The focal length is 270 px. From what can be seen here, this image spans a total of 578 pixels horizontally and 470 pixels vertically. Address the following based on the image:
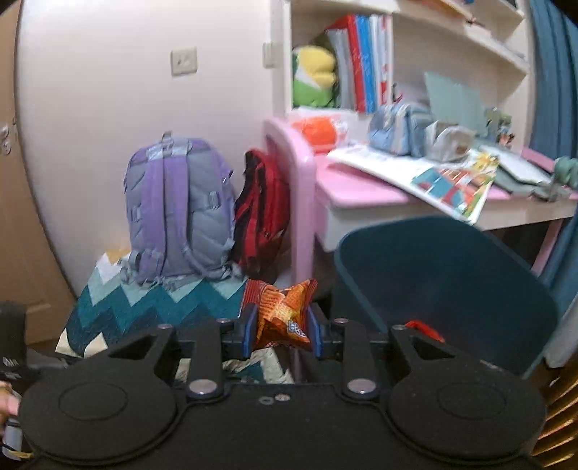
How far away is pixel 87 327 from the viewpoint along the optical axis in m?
0.591

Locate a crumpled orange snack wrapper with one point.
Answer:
(280, 310)

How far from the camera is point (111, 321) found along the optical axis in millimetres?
622

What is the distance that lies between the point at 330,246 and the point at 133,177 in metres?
0.659

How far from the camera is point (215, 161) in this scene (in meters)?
0.769

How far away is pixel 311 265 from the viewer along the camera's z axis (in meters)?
0.514

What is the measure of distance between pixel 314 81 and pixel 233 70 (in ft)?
0.934

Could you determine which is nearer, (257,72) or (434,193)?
(434,193)

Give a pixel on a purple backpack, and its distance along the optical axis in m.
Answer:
(177, 209), 0.732 m

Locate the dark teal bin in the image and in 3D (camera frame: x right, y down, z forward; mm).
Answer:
(440, 285), at (230, 58, 346)

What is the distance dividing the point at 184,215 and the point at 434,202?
63.9 centimetres

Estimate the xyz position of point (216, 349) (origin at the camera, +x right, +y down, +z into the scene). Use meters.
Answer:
(-0.020, 0.031, 0.076)

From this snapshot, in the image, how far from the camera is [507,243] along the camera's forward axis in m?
1.041

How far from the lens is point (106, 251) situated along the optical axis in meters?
0.910

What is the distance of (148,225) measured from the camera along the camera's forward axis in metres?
0.726

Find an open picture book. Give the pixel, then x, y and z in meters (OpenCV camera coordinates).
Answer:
[433, 173], at (0.256, -0.123, 0.399)

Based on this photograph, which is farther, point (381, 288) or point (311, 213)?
point (311, 213)

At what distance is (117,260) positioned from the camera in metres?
0.865

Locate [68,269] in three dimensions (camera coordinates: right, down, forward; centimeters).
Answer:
(-97.7, 10.7, 93.3)

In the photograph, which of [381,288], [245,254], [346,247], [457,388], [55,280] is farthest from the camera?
[55,280]

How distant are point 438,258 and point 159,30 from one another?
0.974 m

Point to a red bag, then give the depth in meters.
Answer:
(261, 213), 0.701 meters

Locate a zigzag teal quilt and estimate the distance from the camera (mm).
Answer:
(144,307), 675 mm
